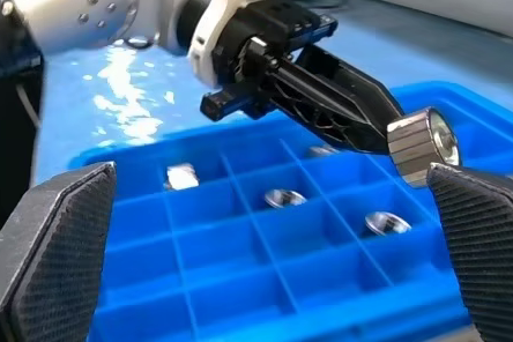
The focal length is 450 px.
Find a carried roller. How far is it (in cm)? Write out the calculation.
Position in the image: (423, 143)
Edges: (393, 162), (452, 132)
Size in the image = √((452 − 393)² + (162 − 132)²) = 66 px
Real size ≈ 2.8 cm
Distance from the camera = focal length × real size ÷ size in the image = 450 × 2.8 ÷ 66 = 19.1 cm
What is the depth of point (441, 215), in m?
0.100
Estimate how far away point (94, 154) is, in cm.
34.4
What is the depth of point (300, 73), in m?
0.225
